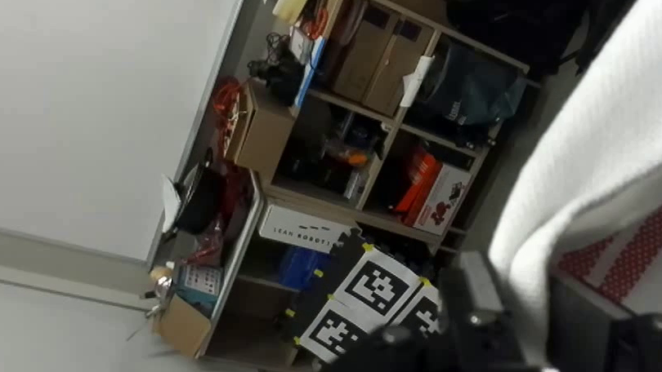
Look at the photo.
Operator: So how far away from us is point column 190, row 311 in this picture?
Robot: 90.1 inches
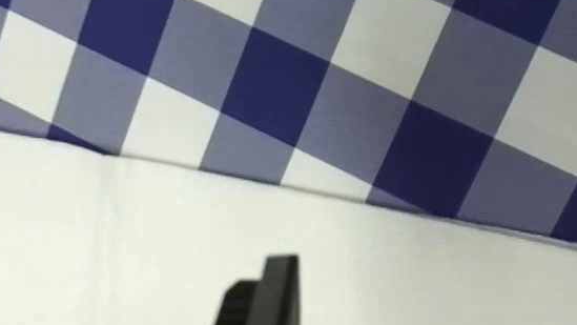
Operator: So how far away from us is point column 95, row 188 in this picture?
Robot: 15.8 inches
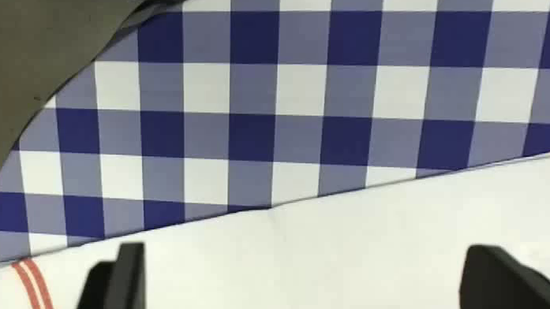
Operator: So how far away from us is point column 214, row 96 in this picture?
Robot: 20.6 inches
